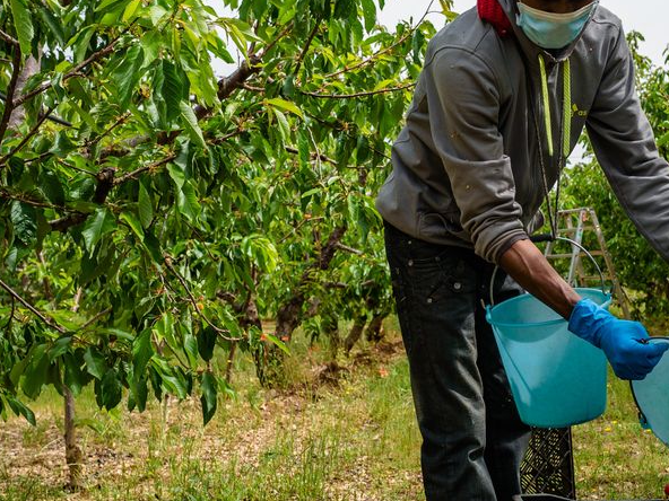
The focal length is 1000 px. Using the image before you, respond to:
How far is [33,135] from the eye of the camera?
260 centimetres

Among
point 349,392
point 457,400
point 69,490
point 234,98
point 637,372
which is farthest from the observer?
point 349,392

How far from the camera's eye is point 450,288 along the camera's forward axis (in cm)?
240

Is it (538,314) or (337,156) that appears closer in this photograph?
(538,314)

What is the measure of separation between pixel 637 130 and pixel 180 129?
47.5 inches

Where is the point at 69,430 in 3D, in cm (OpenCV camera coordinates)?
(-121, 83, 468)

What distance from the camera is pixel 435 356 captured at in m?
2.37

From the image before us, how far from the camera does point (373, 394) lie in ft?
23.3

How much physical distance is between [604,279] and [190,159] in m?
1.09

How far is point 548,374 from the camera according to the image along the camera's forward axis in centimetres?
220

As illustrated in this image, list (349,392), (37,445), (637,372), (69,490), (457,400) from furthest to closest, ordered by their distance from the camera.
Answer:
(349,392), (37,445), (69,490), (457,400), (637,372)

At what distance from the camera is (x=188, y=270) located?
11.0 ft

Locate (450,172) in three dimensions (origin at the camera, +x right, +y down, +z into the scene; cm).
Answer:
(26, -18, 224)

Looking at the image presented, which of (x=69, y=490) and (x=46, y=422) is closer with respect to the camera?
(x=69, y=490)

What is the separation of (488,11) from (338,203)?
2.90 m

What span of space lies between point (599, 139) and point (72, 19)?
1.43m

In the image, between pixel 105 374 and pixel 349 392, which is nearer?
pixel 105 374

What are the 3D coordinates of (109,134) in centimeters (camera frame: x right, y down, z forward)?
(-67, -34, 308)

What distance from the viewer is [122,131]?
348cm

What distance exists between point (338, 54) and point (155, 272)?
131 cm

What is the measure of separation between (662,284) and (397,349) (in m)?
2.99

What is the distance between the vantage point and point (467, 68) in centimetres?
222

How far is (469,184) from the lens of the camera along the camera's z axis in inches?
86.7
